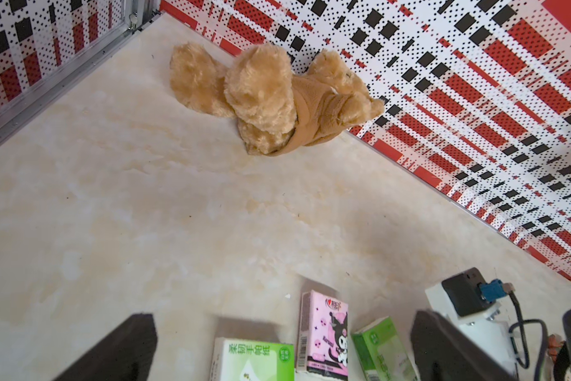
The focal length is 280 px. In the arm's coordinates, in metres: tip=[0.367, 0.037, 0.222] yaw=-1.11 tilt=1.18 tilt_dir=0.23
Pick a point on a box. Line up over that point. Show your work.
Box: pixel (252, 377)
Going straight down, the gripper lands at: (166, 368)
Gap right in the picture ≈ 0.068 m
Gap up in the picture ≈ -0.006 m
Picture right, in the arm's axes = (cos(yaw), sin(yaw)) = (cos(-1.11), sin(-1.11)) = (0.445, -0.896)
Picture up, in the arm's axes = (-sin(yaw), cos(yaw)) = (0.896, 0.445)
Move = gap right * picture right + gap up * picture up = 0.068 * (0.445, -0.896) + (-0.006) * (0.896, 0.445) = (0.025, -0.064) m
Target = tip + move = (0.367, 0.037) + (0.025, -0.064) = (0.392, -0.027) m
Distance to move = sqrt(0.025^2 + (-0.064)^2) = 0.069 m
Lined up already (within 0.02 m)? 0.069 >= 0.02, so no
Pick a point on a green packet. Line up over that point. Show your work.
Green packet: pixel (383, 356)
Going straight down, the gripper lands at: (166, 368)
Gap right in the picture ≈ 0.228 m
Gap up in the picture ≈ 0.015 m
Picture right, in the arm's axes = (cos(yaw), sin(yaw)) = (cos(-1.11), sin(-1.11)) = (0.445, -0.896)
Picture up, in the arm's axes = (-sin(yaw), cos(yaw)) = (0.896, 0.445)
Move = gap right * picture right + gap up * picture up = 0.228 * (0.445, -0.896) + 0.015 * (0.896, 0.445) = (0.115, -0.198) m
Target = tip + move = (0.367, 0.037) + (0.115, -0.198) = (0.482, -0.161) m
Distance to move = sqrt(0.115^2 + (-0.198)^2) = 0.229 m
Lined up already (within 0.02 m)? 0.229 >= 0.02, so no
